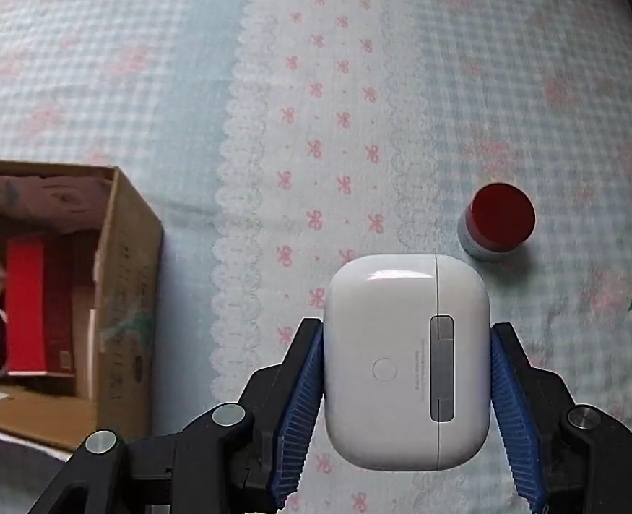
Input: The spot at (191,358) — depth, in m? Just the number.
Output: 0.318
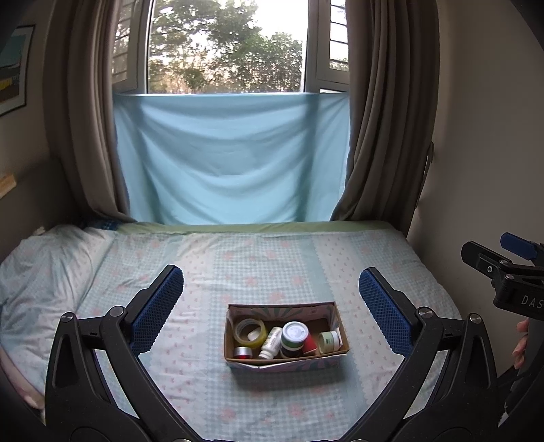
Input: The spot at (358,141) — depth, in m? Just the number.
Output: 0.888
